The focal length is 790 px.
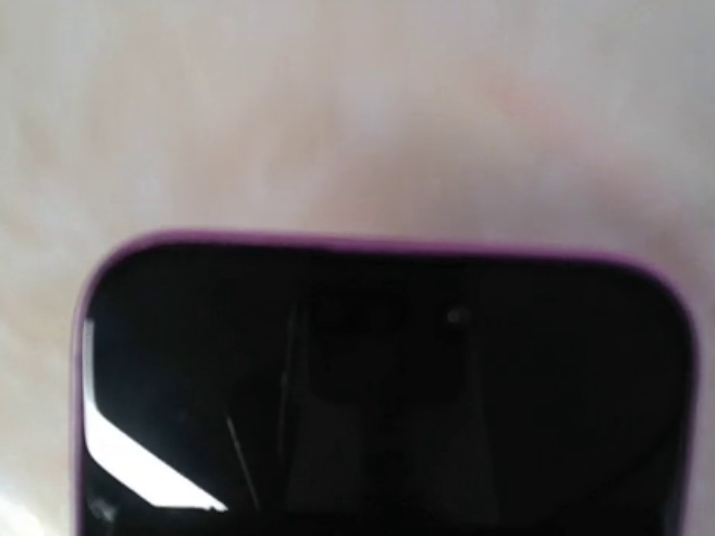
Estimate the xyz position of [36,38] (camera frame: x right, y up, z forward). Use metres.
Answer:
(-0.078, 0.056, 0.181)

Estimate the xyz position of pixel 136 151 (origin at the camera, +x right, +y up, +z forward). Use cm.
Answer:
(-4.9, 2.6, 17.3)

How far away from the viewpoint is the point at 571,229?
0.523 ft

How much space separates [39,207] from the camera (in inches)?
6.80

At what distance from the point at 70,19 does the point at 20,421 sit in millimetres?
96

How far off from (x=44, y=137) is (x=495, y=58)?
10.4 cm

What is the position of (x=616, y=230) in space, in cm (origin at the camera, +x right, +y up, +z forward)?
(5.3, 0.8, 15.8)

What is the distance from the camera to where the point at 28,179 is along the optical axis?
0.17 meters

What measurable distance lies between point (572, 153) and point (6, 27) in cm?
13.8

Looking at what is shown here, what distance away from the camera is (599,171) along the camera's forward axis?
0.529 feet

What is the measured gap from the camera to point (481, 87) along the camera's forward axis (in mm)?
167

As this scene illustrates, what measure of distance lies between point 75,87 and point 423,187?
0.278 feet

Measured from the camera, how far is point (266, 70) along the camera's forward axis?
173 millimetres

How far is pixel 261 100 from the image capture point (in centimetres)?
17.2

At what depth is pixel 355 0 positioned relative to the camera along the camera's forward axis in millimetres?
174

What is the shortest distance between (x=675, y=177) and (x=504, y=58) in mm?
45

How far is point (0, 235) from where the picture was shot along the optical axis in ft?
0.56

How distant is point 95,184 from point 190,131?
0.03 metres
